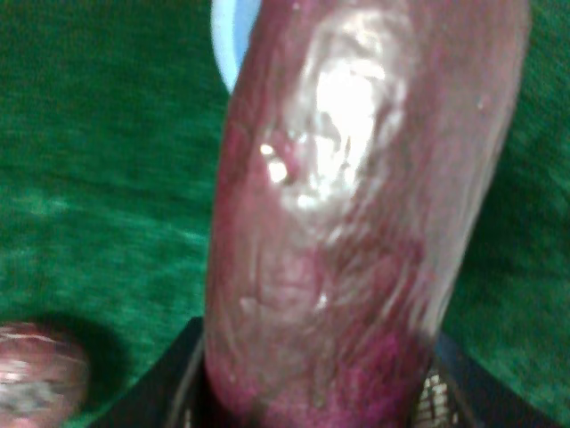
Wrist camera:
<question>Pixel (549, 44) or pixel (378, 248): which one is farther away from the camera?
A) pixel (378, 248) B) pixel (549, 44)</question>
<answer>B</answer>
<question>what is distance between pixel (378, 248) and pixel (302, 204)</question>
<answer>0.5 inches</answer>
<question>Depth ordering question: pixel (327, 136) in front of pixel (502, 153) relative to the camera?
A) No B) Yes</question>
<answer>B</answer>
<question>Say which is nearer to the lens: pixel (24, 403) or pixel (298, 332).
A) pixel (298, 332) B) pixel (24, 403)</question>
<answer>A</answer>
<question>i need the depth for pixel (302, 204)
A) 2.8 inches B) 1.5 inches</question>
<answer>A</answer>
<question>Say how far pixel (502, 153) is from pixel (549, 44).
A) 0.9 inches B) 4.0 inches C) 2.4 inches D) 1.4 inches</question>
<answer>C</answer>
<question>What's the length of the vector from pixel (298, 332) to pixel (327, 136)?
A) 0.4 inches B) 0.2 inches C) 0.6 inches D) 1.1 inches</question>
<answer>D</answer>
